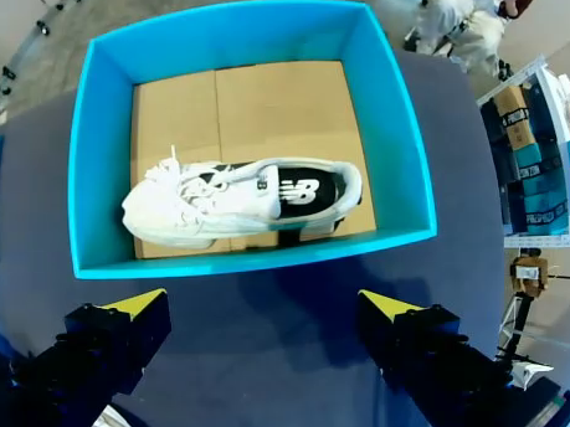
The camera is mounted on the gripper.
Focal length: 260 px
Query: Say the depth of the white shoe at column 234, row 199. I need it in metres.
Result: 0.25
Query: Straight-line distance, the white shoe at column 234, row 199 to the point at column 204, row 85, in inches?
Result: 9
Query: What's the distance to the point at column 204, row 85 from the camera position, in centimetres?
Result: 36
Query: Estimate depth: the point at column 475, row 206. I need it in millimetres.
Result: 396
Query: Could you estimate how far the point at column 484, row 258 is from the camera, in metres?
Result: 0.39
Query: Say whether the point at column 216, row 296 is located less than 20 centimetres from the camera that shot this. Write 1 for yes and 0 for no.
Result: 0
